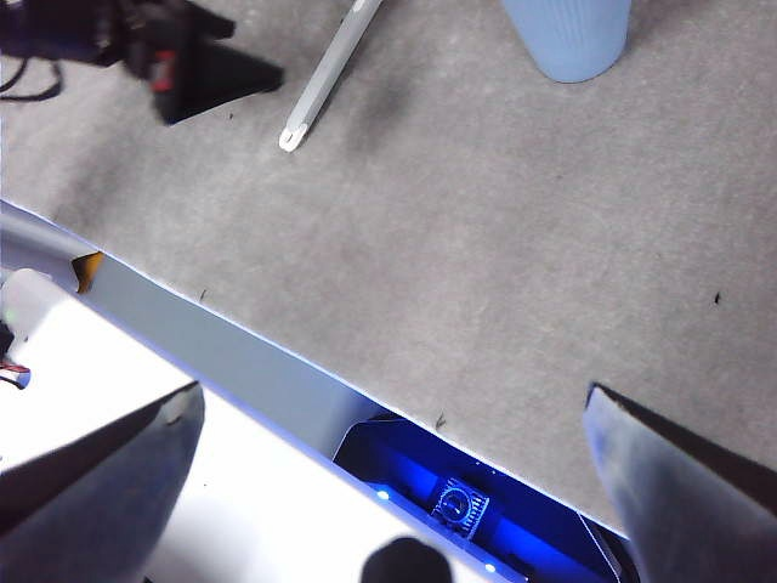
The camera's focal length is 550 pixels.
Camera-to-blue cup range? Answer in a sentence. Answer: The camera is 29.2 cm from the blue cup.
Which horizontal and vertical shift centers the end effector on the blue cup? Answer in a sentence. Answer: Move 9.4 cm to the right and 9.2 cm up.
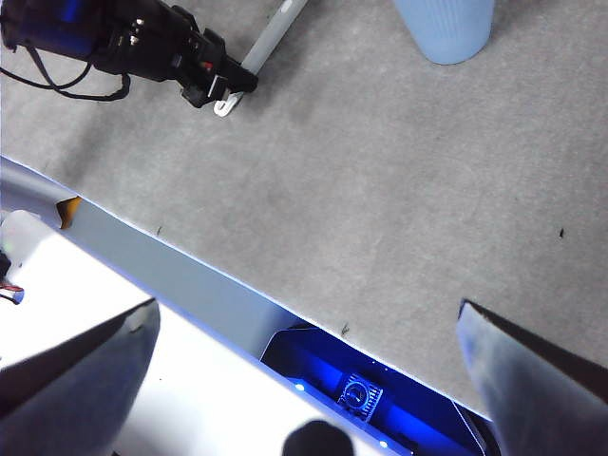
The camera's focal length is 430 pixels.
Camera-to-blue cup range? Answer in a sentence. Answer: The camera is 29.2 cm from the blue cup.
Which horizontal and vertical shift centers the end effector on the blue cup? Answer in a sentence. Answer: Move 9.4 cm to the right and 9.2 cm up.
